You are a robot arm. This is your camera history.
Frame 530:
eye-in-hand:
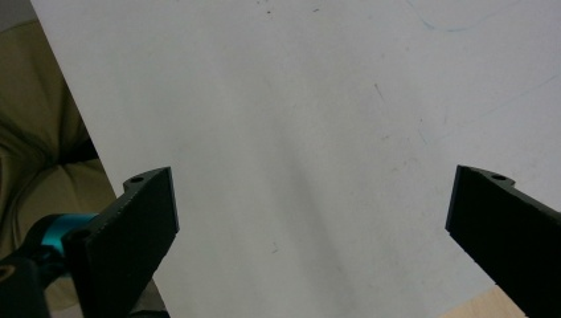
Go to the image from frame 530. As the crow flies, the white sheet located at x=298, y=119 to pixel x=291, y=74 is 0.040 meters.
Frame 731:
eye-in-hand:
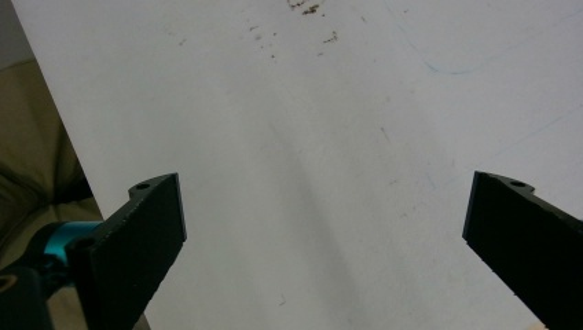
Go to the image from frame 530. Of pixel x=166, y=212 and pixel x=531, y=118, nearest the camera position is pixel x=166, y=212.
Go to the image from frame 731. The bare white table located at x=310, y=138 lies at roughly 0.251 meters from the camera.
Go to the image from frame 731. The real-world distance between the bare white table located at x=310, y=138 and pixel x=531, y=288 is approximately 0.191 meters.
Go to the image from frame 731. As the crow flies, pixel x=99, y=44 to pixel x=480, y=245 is 0.318 meters.
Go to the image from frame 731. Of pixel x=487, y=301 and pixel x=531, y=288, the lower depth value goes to pixel x=531, y=288.
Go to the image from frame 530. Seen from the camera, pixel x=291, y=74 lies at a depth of 0.248 meters.
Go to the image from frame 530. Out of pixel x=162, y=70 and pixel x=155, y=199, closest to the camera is pixel x=155, y=199.
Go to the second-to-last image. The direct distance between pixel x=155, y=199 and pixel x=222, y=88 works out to 0.177 meters.
